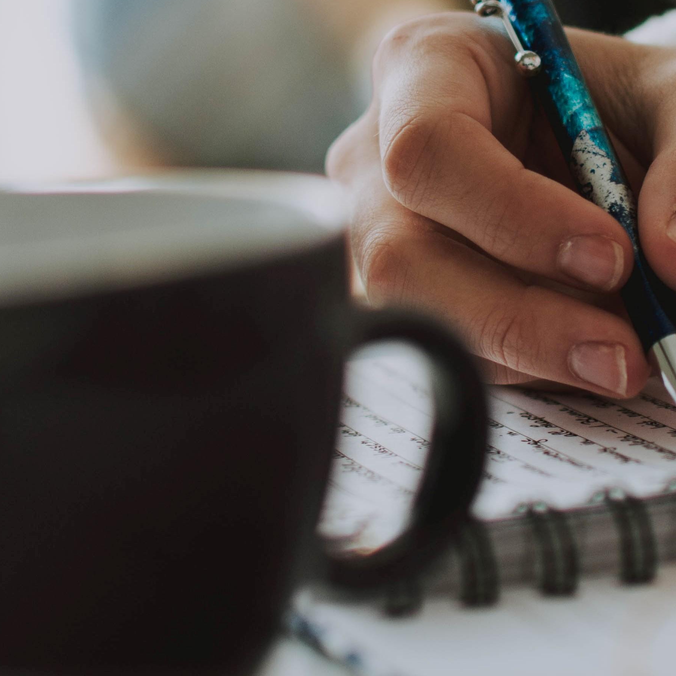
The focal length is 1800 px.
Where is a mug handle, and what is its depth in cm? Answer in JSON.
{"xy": [441, 459], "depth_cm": 27.8}
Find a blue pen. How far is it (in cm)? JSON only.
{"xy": [568, 115], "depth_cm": 37.1}
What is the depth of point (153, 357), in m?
0.246
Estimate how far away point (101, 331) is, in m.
0.243
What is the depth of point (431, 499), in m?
0.278
